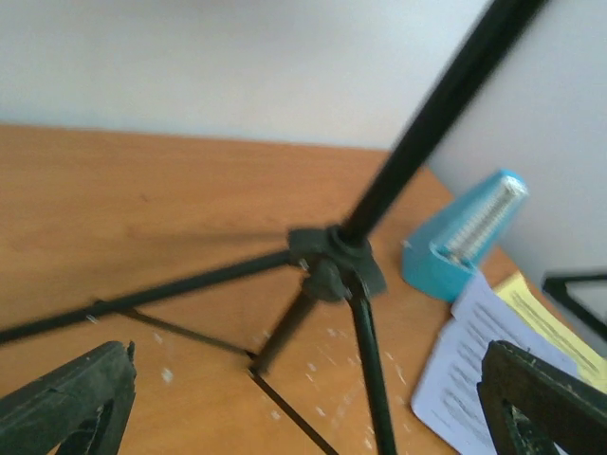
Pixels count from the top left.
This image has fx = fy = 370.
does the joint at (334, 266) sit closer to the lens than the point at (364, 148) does Yes
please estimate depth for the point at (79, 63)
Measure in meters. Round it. Roughly 0.46 m
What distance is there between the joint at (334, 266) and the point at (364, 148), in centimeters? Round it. Roughly 66 cm
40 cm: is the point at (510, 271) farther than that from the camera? Yes
